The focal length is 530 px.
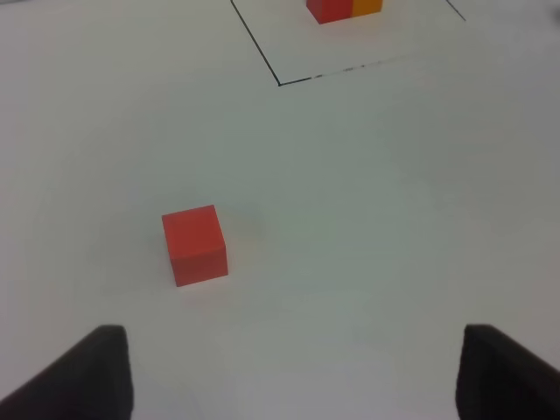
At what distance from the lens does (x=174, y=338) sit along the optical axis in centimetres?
37.9

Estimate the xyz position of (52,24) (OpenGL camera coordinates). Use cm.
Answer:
(-25.6, 20.8, -59.2)

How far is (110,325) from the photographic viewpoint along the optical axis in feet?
1.26

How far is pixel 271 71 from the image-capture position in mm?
558

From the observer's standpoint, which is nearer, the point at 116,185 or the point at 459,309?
the point at 459,309

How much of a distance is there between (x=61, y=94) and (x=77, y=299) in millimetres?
232

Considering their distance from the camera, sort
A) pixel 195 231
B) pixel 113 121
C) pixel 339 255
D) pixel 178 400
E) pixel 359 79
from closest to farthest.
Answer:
pixel 178 400, pixel 195 231, pixel 339 255, pixel 113 121, pixel 359 79

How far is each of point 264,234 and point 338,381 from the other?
0.434ft

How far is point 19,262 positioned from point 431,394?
0.32 meters

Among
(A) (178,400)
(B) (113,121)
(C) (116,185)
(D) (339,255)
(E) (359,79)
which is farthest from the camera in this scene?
(E) (359,79)

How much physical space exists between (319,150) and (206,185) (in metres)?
0.11

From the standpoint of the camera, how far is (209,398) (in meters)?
0.35

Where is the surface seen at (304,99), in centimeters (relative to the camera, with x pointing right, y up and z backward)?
(1.9, 11.5, -53.4)

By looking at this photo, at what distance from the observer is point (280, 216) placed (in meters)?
0.45

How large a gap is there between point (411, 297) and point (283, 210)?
12.6 cm

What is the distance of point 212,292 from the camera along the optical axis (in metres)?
0.40

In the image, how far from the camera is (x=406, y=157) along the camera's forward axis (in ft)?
1.61

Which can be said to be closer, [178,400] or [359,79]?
[178,400]

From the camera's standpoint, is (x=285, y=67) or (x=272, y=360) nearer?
(x=272, y=360)

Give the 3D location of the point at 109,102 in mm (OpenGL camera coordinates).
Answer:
(-171, 108, -522)

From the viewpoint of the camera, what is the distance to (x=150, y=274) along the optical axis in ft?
1.34

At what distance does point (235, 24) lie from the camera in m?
0.60

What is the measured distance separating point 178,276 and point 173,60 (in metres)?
0.27

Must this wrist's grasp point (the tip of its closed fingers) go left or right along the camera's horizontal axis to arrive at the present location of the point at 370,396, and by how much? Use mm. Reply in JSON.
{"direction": "right", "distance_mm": 54}

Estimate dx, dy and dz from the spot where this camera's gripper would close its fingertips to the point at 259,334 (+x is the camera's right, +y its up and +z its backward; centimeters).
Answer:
(-2.2, -5.7, -25.9)

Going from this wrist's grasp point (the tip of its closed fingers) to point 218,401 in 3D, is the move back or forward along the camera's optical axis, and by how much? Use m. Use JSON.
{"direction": "forward", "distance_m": 0.230}

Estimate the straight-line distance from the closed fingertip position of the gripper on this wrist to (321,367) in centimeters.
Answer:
25.8
